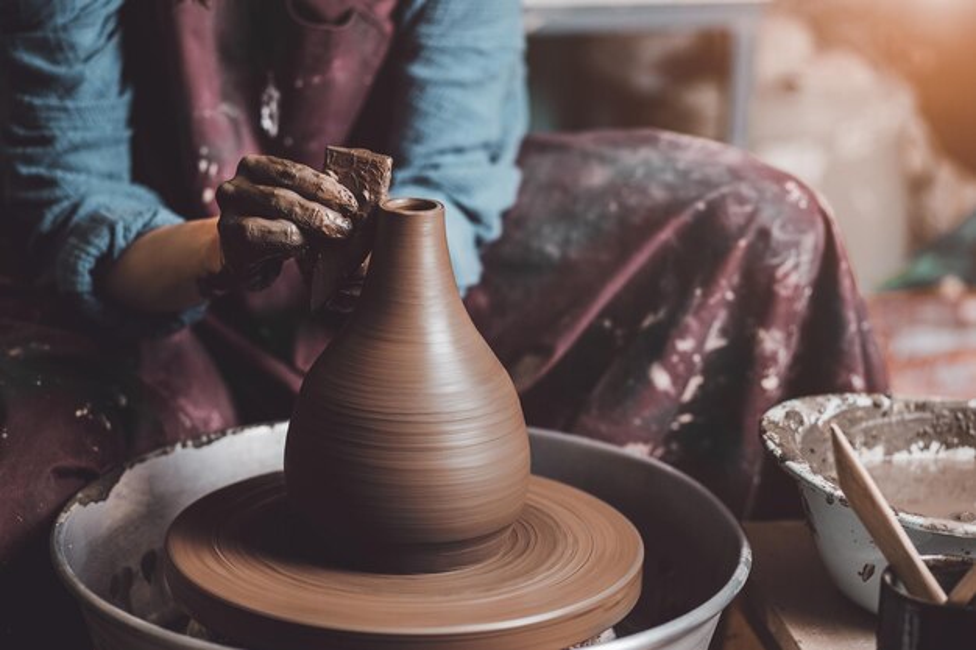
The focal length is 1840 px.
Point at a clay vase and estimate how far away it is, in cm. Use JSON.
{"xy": [407, 416], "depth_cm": 120.7}
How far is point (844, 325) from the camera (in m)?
1.58
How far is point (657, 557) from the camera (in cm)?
141.0
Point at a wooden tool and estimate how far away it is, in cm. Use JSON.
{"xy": [883, 521], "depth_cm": 113.9}
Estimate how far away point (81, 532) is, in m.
1.30
